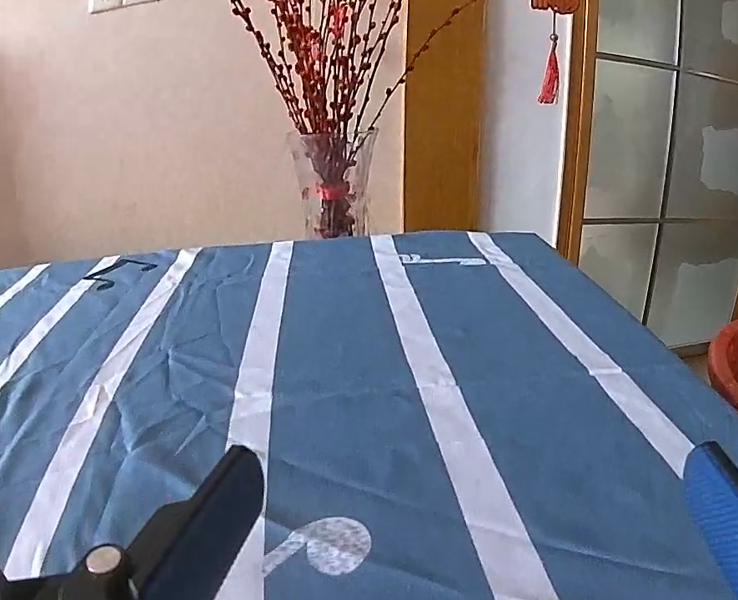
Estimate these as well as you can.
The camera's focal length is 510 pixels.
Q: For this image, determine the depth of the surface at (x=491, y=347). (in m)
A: About 0.407 m.
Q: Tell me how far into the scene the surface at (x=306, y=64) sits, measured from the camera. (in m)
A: About 0.626 m.
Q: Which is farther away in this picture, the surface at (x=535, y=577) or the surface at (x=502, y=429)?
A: The surface at (x=502, y=429).
